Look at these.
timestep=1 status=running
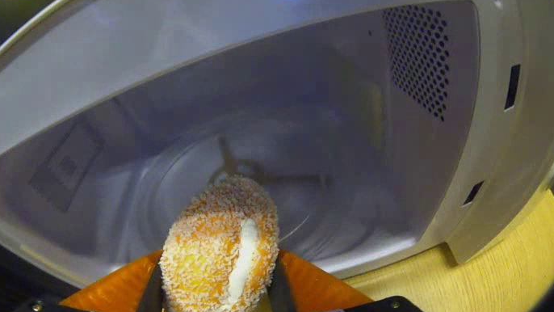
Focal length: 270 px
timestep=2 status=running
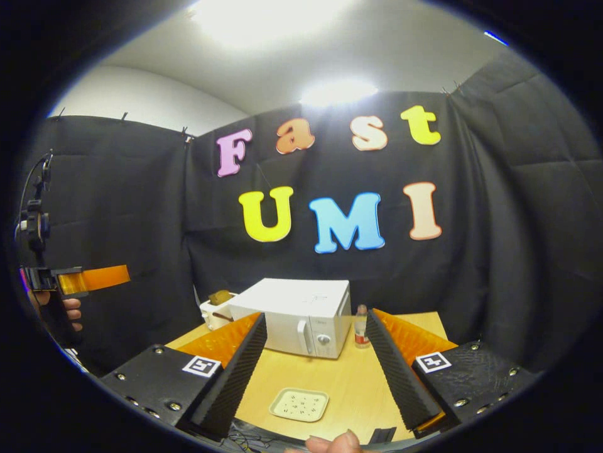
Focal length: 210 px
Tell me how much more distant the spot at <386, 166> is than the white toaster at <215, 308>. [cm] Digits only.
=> 15.4
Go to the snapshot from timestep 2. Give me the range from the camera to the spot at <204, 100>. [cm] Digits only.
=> 223.1
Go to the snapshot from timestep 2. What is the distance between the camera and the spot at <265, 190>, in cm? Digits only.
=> 108.2
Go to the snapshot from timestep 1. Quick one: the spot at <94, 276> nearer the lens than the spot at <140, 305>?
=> No
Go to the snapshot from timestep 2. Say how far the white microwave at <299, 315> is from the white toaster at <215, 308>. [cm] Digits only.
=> 39.3
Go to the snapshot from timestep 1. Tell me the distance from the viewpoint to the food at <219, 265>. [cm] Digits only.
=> 10.6
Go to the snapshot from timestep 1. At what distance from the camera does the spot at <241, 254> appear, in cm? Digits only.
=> 11.2
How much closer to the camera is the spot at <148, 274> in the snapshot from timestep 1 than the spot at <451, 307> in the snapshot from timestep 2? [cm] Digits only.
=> 56.6
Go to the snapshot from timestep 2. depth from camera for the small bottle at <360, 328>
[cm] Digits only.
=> 58.8
